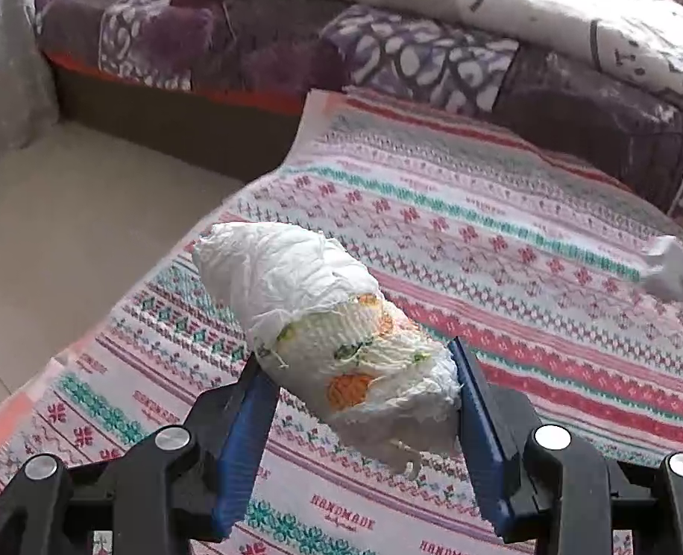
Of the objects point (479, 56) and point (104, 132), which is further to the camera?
point (104, 132)

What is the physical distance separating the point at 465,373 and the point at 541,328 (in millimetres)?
279

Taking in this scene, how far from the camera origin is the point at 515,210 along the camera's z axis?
1.429 ft

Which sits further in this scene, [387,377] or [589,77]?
[589,77]

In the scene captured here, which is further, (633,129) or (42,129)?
(42,129)

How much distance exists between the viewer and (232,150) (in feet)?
2.689

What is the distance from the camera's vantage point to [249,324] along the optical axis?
0.105 m

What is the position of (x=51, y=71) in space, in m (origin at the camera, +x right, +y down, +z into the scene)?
(-0.788, -0.530, 0.962)

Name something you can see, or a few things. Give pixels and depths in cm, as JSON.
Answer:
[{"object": "patterned bedspread", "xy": [521, 223], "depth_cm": 41.9}, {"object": "rolled-up white diaper", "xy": [328, 318], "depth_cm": 10.1}]

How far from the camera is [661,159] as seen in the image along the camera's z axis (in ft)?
1.502

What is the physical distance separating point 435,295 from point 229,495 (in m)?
0.312

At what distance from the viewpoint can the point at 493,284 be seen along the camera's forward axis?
375 mm

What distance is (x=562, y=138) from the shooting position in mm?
505

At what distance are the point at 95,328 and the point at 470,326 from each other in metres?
0.298

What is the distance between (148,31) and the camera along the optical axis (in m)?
0.732

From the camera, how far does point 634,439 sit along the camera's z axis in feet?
0.909

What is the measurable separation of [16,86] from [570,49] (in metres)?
1.245

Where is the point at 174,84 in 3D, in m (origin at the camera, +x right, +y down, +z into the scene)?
(-0.313, -0.350, 0.758)
